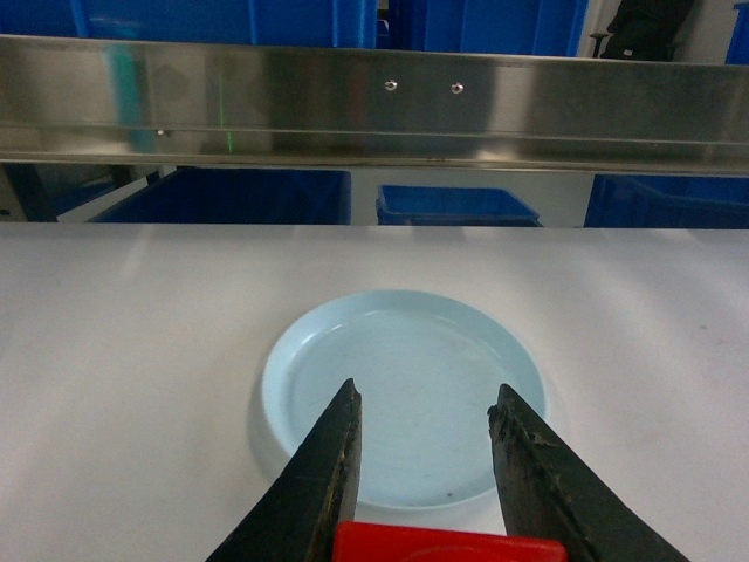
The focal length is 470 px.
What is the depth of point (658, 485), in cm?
27.5
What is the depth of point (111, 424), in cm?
29.5
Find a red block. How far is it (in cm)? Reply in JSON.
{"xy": [451, 545], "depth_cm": 6.2}
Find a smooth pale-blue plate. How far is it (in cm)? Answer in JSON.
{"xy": [404, 399], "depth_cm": 31.2}
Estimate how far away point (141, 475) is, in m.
0.27
